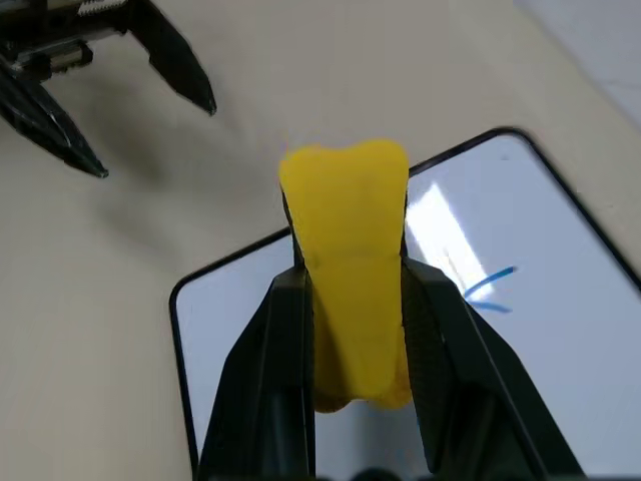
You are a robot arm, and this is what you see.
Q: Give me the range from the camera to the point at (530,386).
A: 6.3 centimeters
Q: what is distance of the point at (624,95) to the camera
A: 20.1 centimeters
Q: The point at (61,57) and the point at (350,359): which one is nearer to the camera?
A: The point at (350,359)
